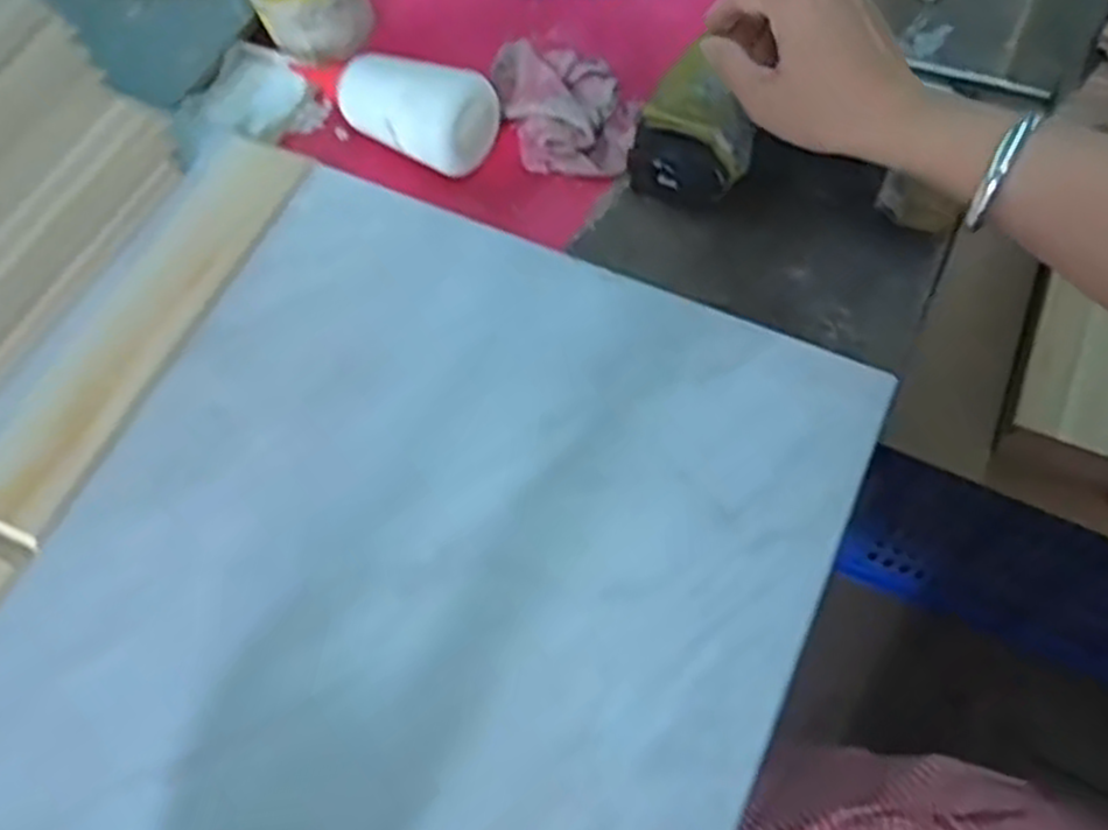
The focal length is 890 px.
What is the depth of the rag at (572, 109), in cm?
59.2
